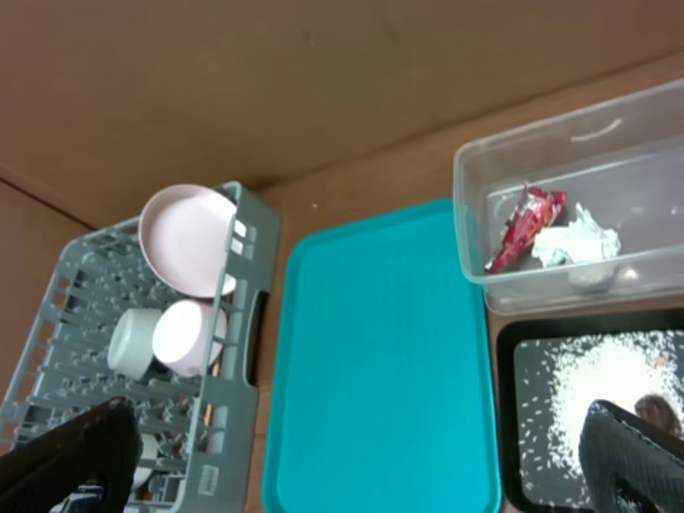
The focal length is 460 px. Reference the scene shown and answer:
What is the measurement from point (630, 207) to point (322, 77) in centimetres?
43.1

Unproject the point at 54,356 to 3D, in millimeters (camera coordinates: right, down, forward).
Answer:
(-553, 194, 907)

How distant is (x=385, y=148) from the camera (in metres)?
0.77

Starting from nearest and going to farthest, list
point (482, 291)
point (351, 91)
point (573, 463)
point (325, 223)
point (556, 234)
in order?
point (573, 463), point (556, 234), point (482, 291), point (351, 91), point (325, 223)

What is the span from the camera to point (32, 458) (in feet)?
0.23

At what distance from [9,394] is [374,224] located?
718 mm

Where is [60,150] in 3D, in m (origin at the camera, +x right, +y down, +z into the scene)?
(-0.505, -0.191, 0.842)

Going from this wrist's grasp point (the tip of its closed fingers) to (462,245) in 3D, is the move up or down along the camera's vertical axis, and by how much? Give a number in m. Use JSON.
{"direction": "up", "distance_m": 0.046}

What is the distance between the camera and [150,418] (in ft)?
2.37

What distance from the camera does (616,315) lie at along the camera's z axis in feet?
1.56

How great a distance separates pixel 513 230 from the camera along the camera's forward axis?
55.3cm

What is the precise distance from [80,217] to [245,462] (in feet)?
2.38

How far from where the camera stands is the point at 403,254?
0.65 meters

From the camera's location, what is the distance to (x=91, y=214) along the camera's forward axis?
3.411 ft

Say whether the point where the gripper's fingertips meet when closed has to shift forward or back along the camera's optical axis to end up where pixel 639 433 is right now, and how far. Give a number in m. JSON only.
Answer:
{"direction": "back", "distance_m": 0.020}

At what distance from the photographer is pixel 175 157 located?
836mm

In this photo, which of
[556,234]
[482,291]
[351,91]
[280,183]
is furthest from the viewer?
[280,183]

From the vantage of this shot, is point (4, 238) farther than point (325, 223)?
Yes

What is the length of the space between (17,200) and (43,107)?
36.9cm

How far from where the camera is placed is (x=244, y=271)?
0.72m

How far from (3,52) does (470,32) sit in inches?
25.17

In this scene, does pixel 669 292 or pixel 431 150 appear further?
pixel 431 150

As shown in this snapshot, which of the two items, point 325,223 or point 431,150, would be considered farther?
point 325,223

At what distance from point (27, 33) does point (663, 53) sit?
83.7cm

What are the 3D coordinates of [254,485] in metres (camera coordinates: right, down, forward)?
(-0.116, 0.303, 0.617)

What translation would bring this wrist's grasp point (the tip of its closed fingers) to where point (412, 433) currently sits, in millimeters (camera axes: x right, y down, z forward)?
(79, 171, 439)

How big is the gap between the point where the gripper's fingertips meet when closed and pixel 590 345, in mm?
466
